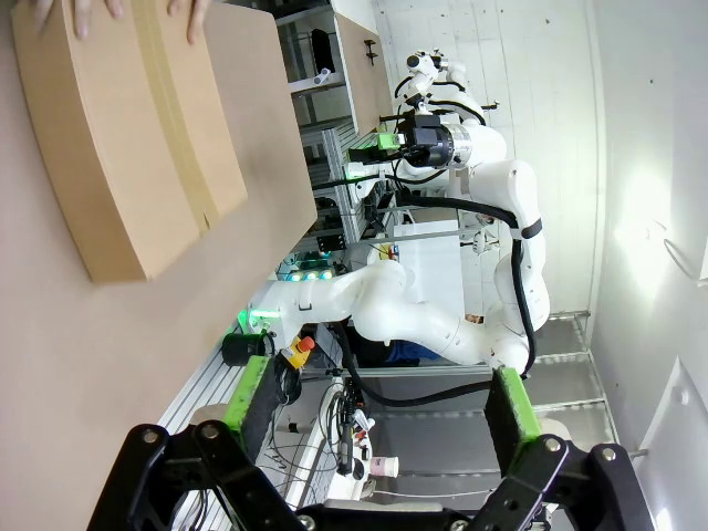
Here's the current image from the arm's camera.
camera distance: point 51,243 less than point 552,394? Return a boolean.
Answer: true
What's the depth of point 340,176 in this frame (centimetres)?
Answer: 190.2
Estimate how far point 60,349 lies from point 51,243 in the physical scene. [centimetres]
Answer: 11.9
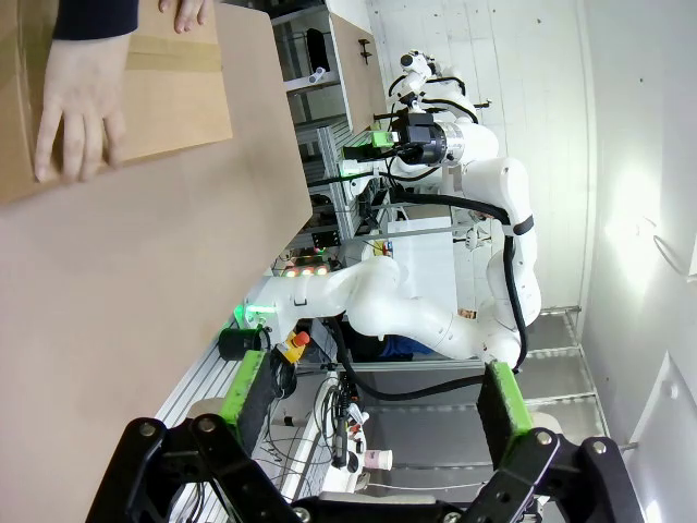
camera distance: point 477,83 less than point 659,326? Return a boolean.
Answer: false
What's the depth of point 648,452 in this frame (centimetres)?
Answer: 191.1
Estimate how far point 448,138 lies from point 477,83 in the physical scene. [centimetres]
Answer: 277.2
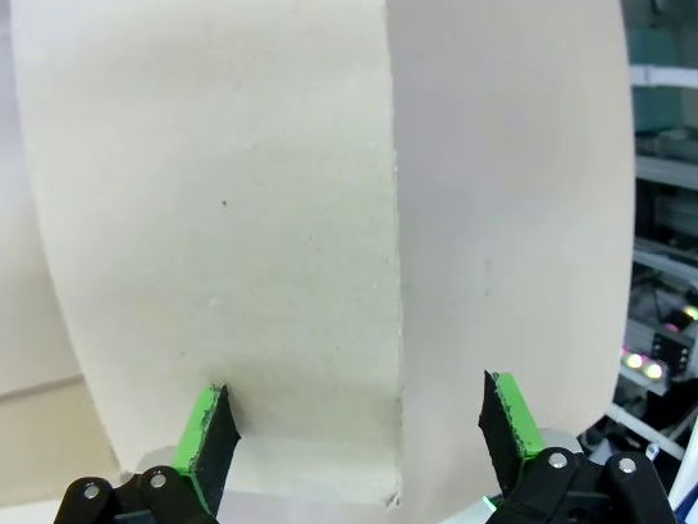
camera distance: point 360,5 less than point 388,333? Return a boolean.
Answer: true
What's the depth of point 589,98 in this frame (centimetres)?
Answer: 36.1
Estimate how far point 183,400 lies from point 589,98 in the physical scene. [centimetres]
Answer: 39.7
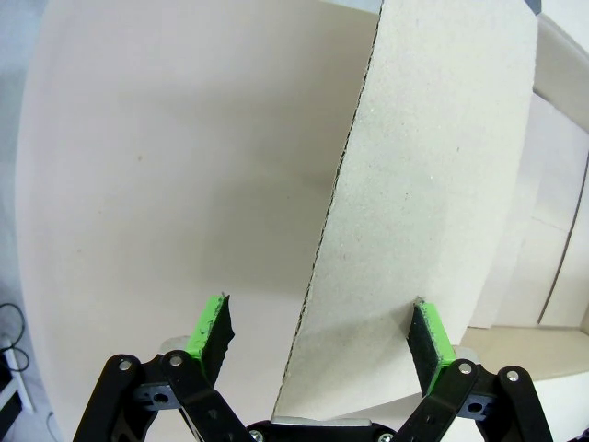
camera distance: point 163,40 less than point 443,133? Return a boolean.
Answer: false
What's the depth of point 117,149 in this frame (centimetres)?
Answer: 23.8
Estimate how far point 390,250 lies from point 196,264 in the physical scene. [centimetres]
Answer: 18.0
